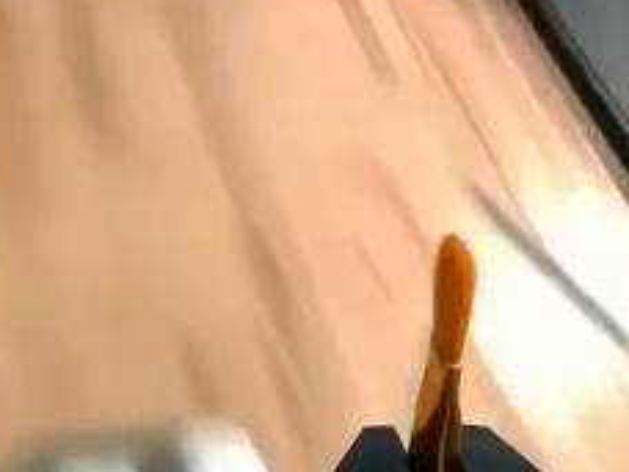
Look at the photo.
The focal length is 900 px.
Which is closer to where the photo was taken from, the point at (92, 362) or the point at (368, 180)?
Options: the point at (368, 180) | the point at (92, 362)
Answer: the point at (92, 362)
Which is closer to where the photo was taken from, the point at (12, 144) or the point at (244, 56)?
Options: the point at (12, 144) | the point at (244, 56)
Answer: the point at (12, 144)
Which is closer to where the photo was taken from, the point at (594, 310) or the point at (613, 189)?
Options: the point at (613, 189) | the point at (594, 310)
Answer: the point at (594, 310)
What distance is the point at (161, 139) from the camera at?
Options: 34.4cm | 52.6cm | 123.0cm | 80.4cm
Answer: 52.6cm
